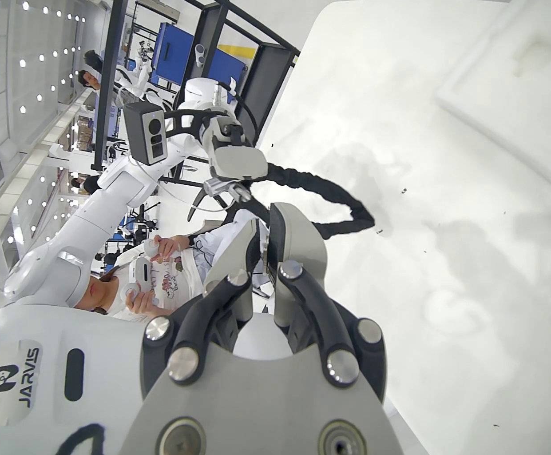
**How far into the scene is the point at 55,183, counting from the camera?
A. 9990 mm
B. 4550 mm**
B

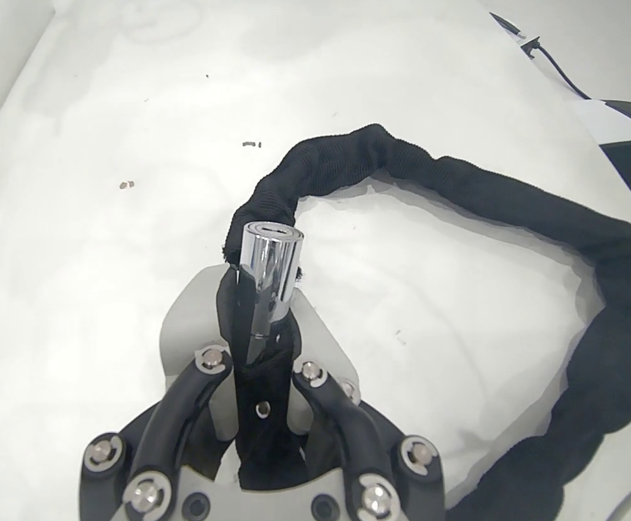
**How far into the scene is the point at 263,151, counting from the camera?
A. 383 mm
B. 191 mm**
B

